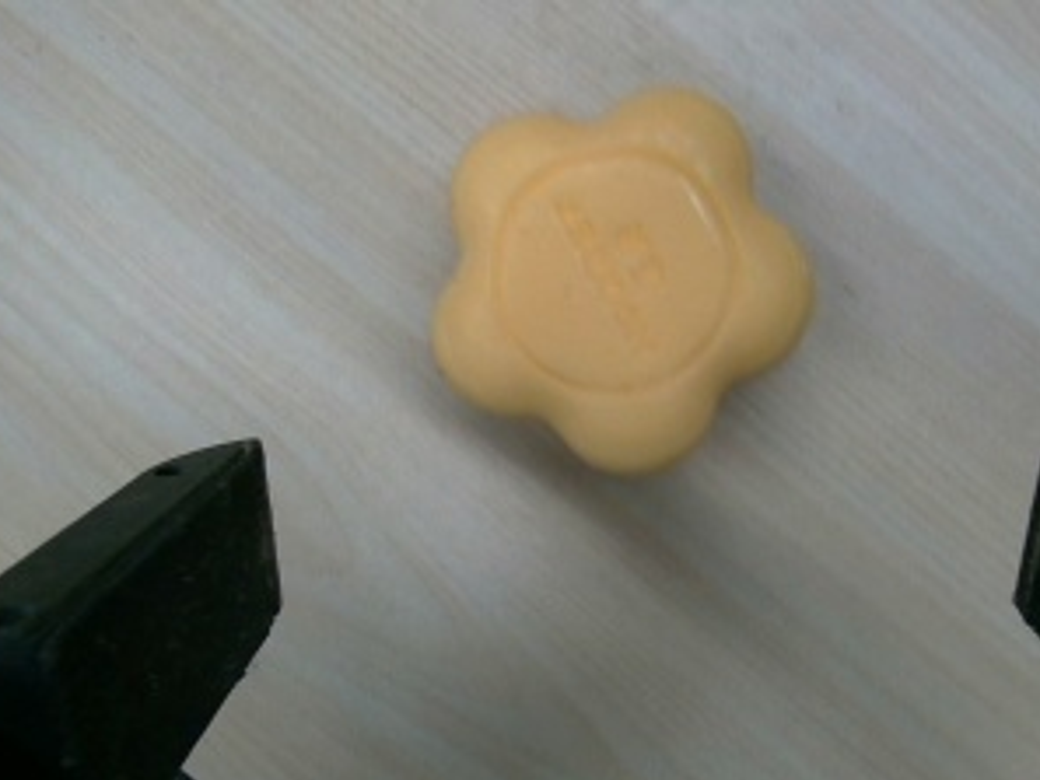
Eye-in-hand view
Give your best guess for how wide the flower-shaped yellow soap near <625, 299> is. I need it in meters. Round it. 0.06 m
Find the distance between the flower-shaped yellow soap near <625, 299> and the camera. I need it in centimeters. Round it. 13 cm
